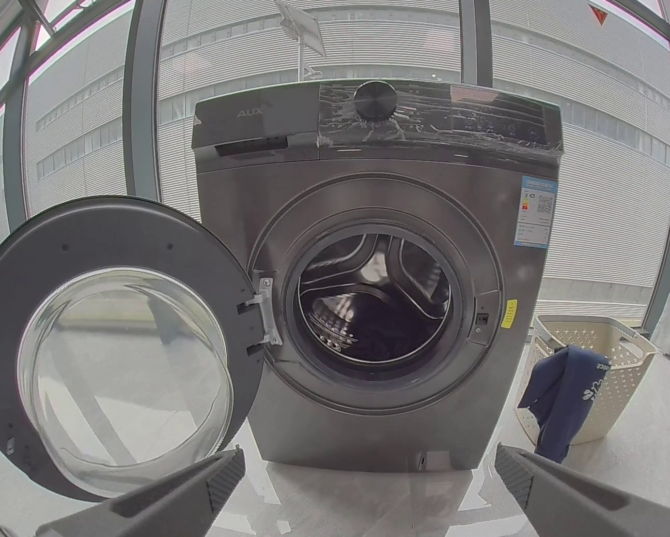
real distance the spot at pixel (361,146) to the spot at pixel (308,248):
0.174 meters
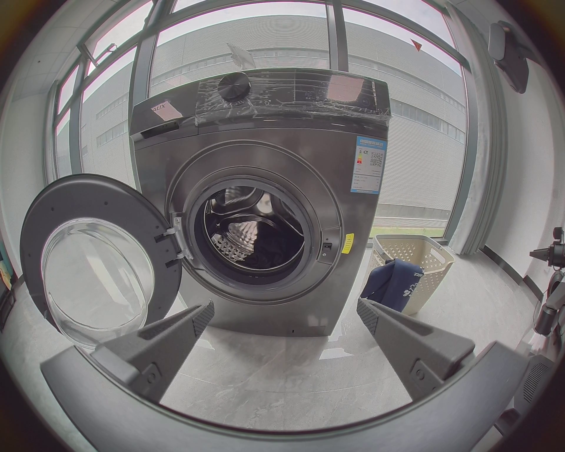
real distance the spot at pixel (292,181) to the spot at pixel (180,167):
0.248 meters
